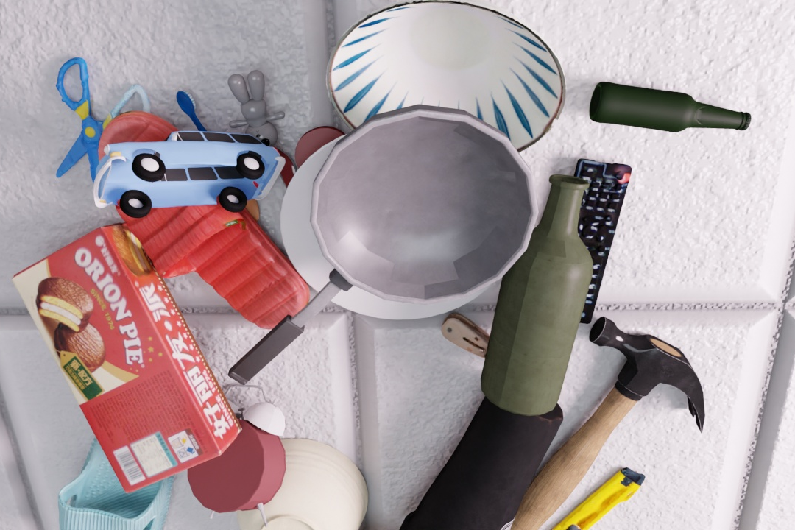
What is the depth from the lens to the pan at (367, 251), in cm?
59.0
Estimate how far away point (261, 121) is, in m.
0.576
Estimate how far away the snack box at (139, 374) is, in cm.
64.7
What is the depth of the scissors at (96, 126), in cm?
61.6
